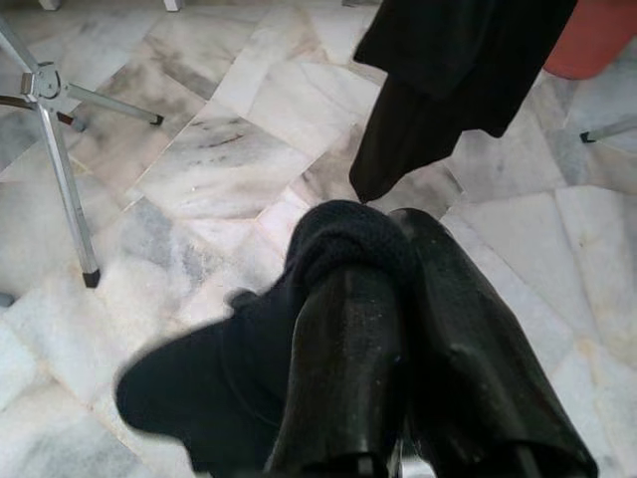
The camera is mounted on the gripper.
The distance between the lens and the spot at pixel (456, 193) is 89cm.
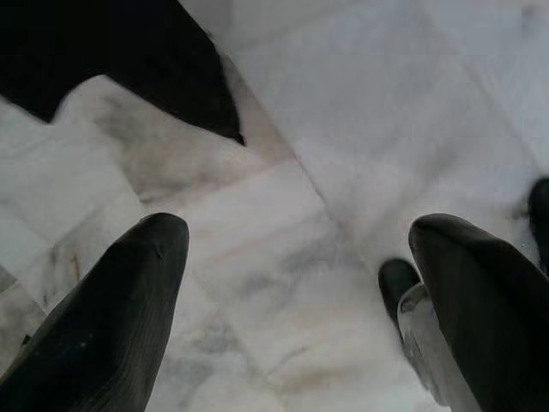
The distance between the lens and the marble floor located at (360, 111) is 62cm.
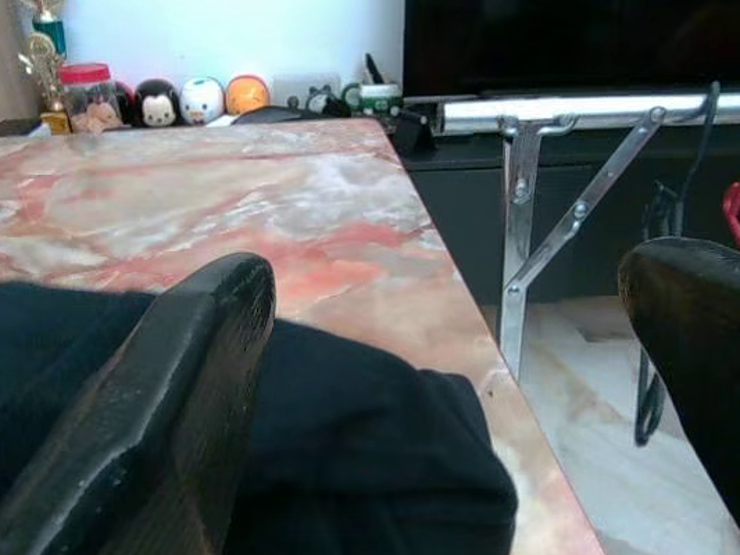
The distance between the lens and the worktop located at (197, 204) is 48cm.
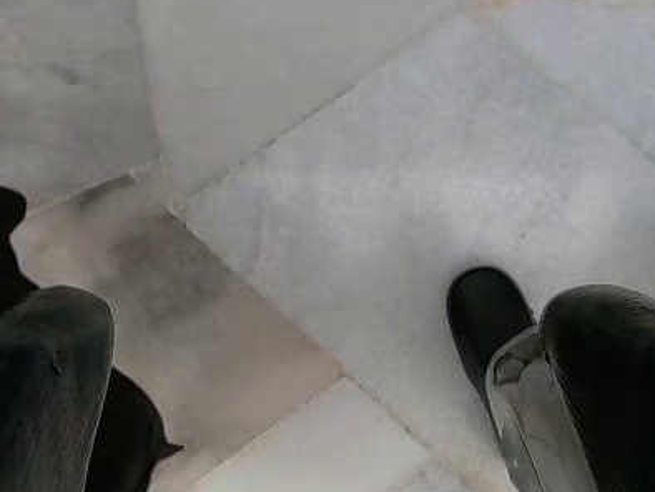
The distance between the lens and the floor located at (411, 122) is 64cm.
